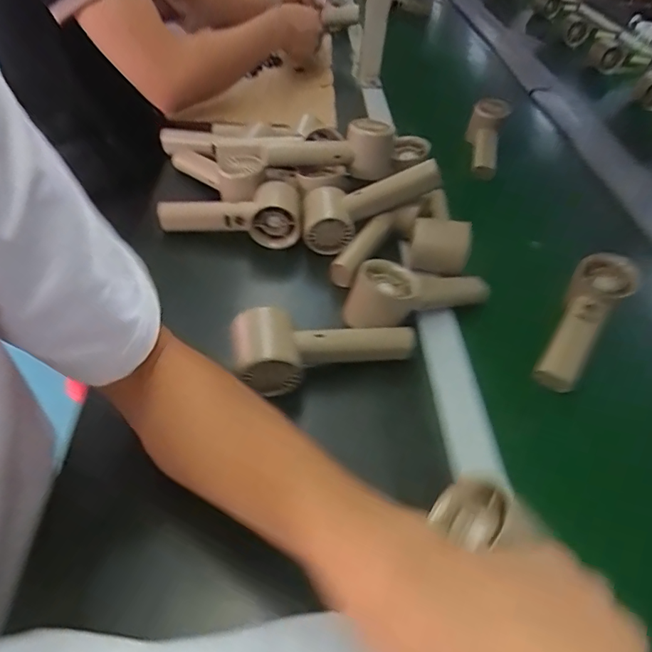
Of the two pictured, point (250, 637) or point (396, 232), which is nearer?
point (250, 637)

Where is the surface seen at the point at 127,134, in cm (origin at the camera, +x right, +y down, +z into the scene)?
(-30.6, -29.5, 74.8)

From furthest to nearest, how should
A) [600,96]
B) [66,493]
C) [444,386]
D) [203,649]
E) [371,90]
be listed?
[600,96], [371,90], [444,386], [66,493], [203,649]

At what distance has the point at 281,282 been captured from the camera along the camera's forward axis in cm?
55.9

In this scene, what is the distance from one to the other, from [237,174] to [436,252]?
24.6 cm

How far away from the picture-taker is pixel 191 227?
1.857 feet

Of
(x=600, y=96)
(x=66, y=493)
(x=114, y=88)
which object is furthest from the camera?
(x=600, y=96)

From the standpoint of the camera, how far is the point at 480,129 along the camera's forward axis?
0.775 metres

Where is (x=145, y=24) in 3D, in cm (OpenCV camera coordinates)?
(-25.7, -42.9, 69.1)

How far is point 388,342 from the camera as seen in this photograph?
0.430 meters

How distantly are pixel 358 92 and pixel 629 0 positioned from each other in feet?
5.427

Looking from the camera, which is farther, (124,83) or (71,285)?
(124,83)

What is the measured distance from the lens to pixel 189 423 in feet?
0.936

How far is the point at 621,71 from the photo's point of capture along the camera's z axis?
119.7 cm

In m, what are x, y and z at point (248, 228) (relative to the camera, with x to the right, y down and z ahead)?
(-0.089, -0.111, 0.557)

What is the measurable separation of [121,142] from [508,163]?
0.768 metres

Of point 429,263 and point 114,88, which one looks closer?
point 429,263

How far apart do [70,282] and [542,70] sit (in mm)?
1170

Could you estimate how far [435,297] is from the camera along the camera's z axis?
0.485 m

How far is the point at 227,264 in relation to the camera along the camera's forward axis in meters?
0.567

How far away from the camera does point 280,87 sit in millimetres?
917

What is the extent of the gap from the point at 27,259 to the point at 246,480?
6.02 inches

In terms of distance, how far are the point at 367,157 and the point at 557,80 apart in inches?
30.06
